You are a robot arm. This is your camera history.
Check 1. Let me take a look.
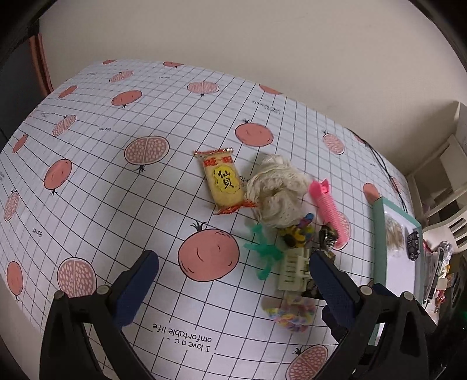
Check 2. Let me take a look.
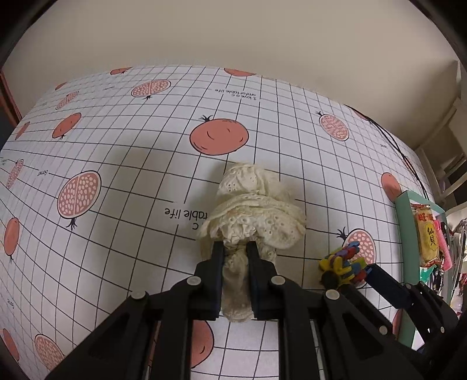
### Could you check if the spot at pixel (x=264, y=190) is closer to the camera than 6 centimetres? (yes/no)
no

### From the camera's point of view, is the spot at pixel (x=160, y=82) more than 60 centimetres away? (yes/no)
no

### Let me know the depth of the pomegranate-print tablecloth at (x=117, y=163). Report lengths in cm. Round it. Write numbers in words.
seventeen centimetres

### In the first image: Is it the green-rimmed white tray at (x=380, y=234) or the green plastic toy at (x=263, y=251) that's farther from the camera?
the green-rimmed white tray

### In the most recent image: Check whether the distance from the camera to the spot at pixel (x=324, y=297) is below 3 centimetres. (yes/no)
no

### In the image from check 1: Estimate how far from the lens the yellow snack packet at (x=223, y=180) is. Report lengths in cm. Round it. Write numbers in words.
twenty-one centimetres

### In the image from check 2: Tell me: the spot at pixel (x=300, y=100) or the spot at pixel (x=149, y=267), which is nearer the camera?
the spot at pixel (x=149, y=267)

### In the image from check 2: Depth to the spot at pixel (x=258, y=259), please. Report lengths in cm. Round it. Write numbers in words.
ten centimetres

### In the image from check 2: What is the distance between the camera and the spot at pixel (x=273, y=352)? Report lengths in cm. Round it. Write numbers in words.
eleven centimetres

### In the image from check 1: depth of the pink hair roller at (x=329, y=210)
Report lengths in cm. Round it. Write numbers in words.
twenty-two centimetres

